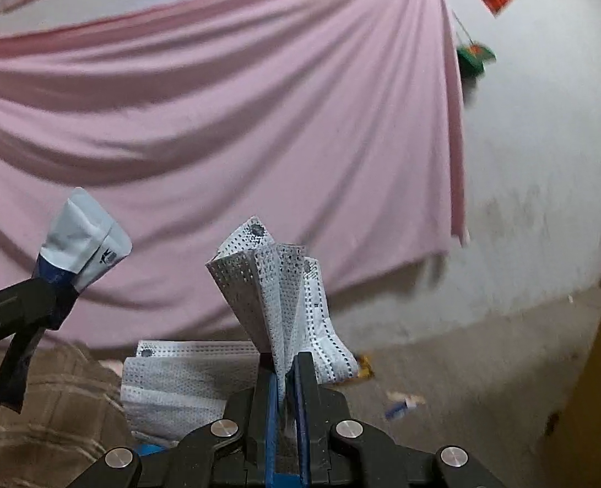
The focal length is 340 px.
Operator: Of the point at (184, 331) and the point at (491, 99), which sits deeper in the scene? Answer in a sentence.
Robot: The point at (491, 99) lies farther out.
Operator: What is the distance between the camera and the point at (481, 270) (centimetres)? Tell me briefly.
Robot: 127.7 cm or so.
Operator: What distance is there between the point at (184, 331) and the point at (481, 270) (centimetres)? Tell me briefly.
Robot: About 116.4 cm apart.
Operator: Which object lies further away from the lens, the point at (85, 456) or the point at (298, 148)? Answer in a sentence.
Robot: The point at (298, 148), it's more distant.
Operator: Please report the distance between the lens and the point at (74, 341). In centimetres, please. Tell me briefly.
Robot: Maybe 79.0 cm.
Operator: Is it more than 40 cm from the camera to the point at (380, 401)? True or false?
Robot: true
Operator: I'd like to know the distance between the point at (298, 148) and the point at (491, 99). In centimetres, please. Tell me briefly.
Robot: Approximately 85.1 cm.
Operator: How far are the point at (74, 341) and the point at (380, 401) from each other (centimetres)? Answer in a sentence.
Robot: It's about 93.9 cm.
